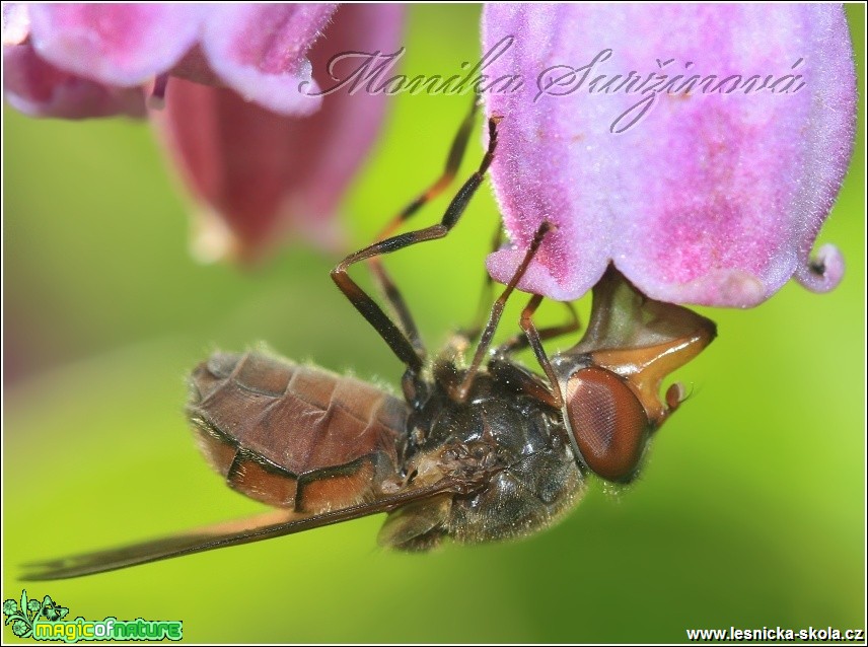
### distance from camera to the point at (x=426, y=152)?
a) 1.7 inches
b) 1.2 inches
a

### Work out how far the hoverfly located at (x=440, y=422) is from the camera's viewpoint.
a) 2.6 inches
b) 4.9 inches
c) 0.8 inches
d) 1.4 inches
d

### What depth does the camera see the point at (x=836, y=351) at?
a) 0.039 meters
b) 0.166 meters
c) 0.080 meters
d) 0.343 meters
a

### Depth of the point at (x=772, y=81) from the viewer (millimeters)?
30 millimeters

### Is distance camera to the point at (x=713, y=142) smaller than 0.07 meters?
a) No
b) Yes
b

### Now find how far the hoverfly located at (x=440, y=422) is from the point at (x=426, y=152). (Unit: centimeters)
0.9 centimeters

